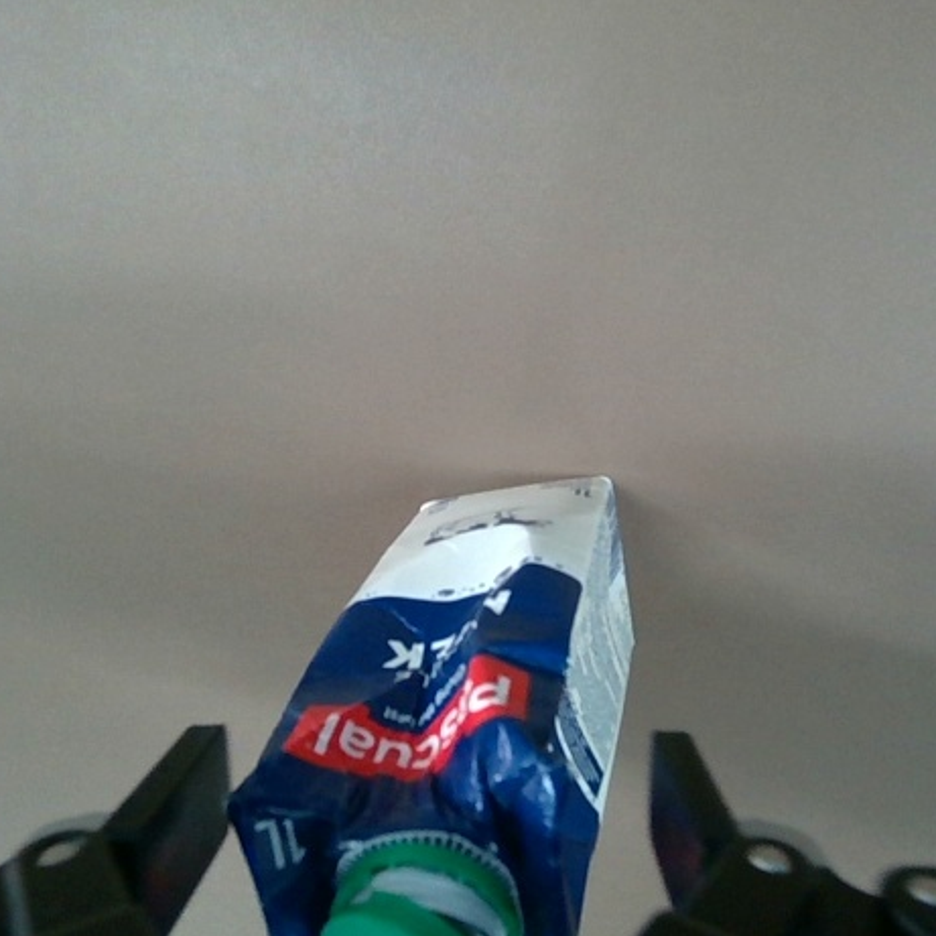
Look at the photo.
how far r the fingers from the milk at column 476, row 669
about 1.0 in
